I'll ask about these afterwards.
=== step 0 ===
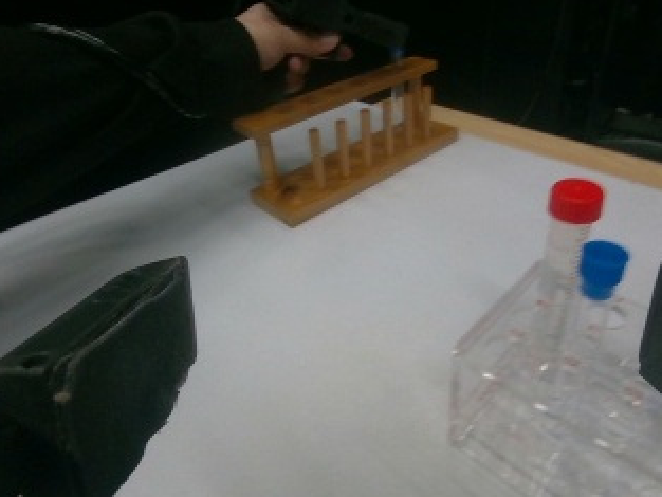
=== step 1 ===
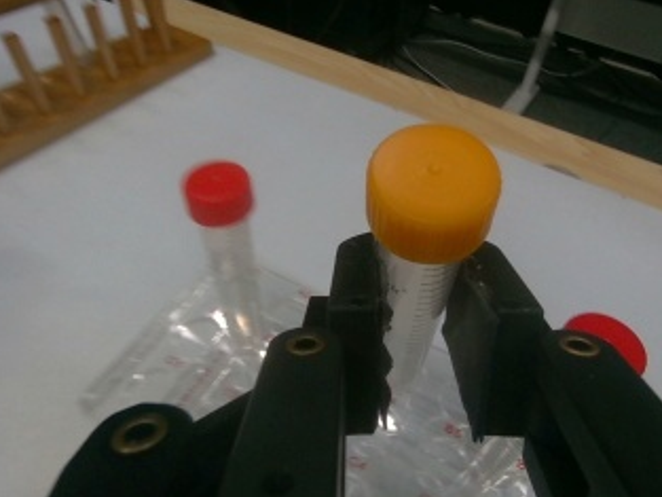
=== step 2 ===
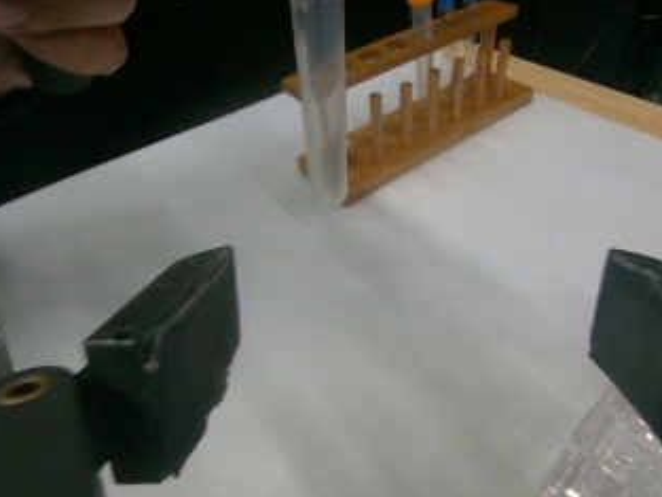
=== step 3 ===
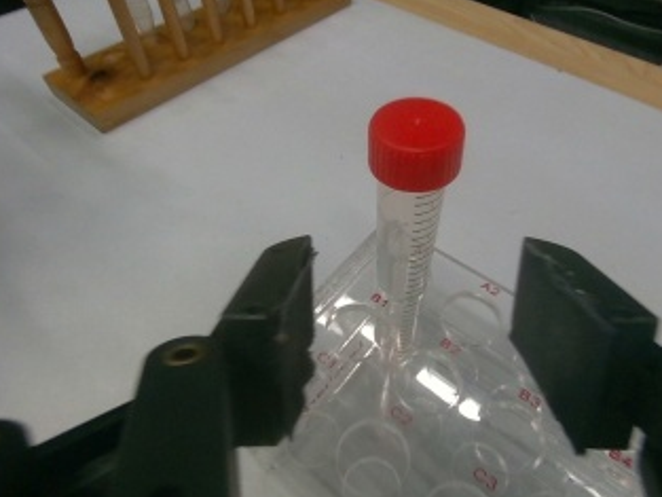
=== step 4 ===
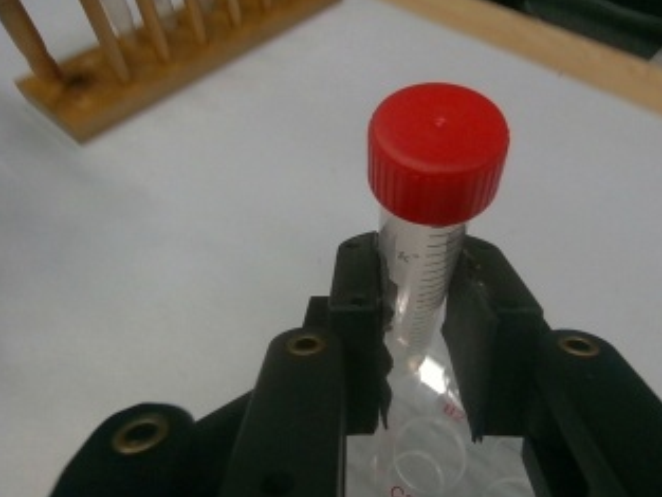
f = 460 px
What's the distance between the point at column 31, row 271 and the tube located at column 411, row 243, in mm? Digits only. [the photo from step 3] 211
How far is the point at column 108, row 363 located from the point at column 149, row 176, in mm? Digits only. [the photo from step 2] 399
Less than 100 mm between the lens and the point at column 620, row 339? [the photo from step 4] No
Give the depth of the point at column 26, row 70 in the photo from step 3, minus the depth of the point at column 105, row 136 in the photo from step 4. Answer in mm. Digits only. 64
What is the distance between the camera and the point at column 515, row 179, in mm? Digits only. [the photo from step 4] 257
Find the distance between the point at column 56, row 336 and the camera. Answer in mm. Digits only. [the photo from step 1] 250
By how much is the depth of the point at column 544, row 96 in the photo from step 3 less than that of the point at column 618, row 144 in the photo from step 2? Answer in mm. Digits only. 72
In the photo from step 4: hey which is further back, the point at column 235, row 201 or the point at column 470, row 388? point at column 235, row 201
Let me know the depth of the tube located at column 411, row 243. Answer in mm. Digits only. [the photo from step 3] 116
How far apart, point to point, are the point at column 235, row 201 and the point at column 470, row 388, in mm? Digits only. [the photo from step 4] 199
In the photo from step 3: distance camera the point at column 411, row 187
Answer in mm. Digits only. 97
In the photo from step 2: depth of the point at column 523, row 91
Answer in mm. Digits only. 434
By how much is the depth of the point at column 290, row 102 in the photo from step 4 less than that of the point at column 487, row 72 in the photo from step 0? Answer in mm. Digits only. 1210
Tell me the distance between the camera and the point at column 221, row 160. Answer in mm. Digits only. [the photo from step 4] 278
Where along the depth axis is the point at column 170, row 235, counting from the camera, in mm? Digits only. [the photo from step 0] 429
